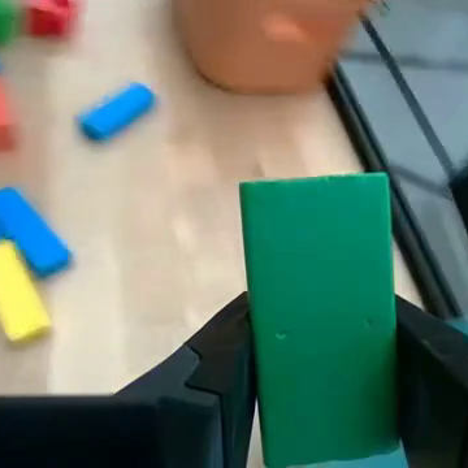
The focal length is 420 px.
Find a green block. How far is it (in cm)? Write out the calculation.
Position in the image: (317, 220)
Opposite edges: (252, 325), (395, 315)
Apparent size = √((395 - 252)² + (325 - 315)²) = 143 px
Actual size ≈ 2.9 cm
Depth = focal length · actual size / apparent size = 420 · 2.9 / 143 = 8.5 cm
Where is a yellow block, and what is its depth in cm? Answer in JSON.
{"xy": [8, 284], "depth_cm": 27.8}
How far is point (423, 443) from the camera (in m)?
0.077
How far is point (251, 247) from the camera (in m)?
0.082
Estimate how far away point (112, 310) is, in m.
0.302
